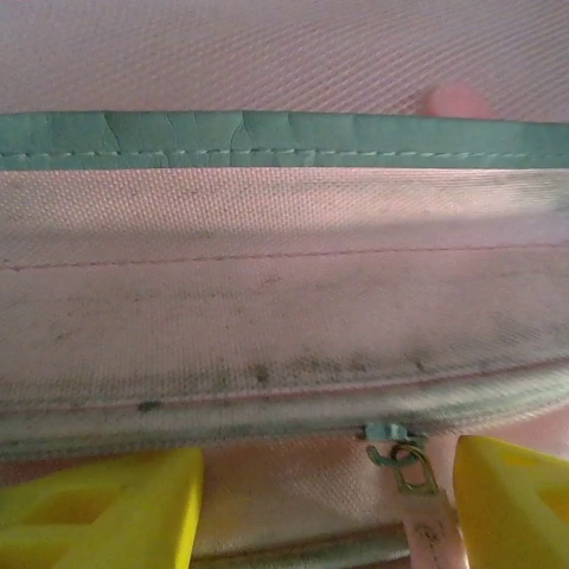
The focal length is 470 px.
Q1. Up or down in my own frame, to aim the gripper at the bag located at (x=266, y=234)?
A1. up

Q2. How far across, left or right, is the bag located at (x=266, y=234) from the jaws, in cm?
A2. left by 1.2

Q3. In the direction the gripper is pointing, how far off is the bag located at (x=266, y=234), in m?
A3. 0.021

